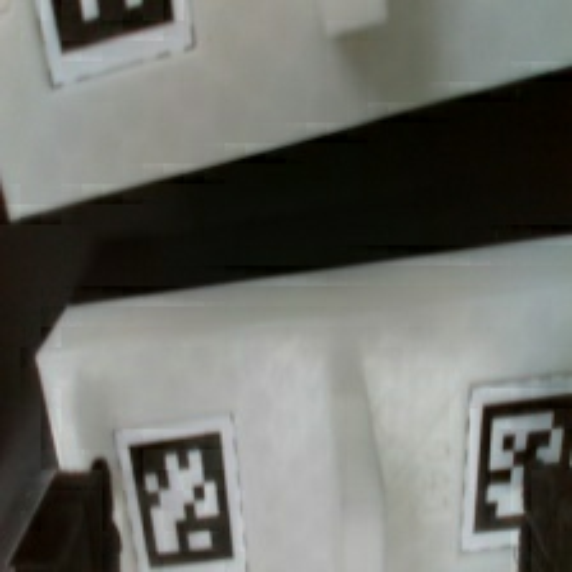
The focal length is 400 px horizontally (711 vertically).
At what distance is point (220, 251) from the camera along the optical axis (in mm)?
89

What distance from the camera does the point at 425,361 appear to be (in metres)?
0.082

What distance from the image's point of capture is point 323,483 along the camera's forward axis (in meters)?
0.089

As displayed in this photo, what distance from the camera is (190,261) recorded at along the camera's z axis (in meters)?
0.090

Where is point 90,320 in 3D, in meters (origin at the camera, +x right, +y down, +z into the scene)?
(-0.043, 0.005, 0.088)

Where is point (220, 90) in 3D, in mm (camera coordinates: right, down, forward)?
(-12, -19, 70)

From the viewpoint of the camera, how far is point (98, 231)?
0.088 metres

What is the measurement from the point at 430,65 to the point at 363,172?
0.019 meters

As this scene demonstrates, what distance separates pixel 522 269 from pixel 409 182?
0.95 inches

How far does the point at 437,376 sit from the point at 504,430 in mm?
17

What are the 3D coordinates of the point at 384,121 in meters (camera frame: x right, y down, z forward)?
(0.019, -0.018, 0.081)

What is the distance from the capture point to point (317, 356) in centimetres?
8.2

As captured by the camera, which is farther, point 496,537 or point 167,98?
point 496,537

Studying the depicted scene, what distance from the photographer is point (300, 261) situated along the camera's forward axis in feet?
0.292

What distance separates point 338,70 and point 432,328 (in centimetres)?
3.5

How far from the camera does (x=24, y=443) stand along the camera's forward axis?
0.102 metres

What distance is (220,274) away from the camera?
91mm

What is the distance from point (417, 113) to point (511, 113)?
19mm

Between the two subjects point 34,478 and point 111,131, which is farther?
point 34,478

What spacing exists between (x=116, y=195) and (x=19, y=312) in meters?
0.031

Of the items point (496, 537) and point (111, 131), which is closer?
point (111, 131)
